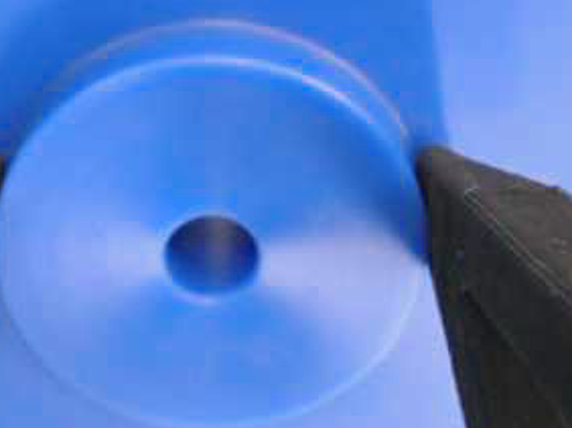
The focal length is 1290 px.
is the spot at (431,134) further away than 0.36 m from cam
No.
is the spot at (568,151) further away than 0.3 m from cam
No.
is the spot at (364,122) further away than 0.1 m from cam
Yes.
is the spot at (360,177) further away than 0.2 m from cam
No.
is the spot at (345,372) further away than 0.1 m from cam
Yes.
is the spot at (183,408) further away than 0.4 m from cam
No.
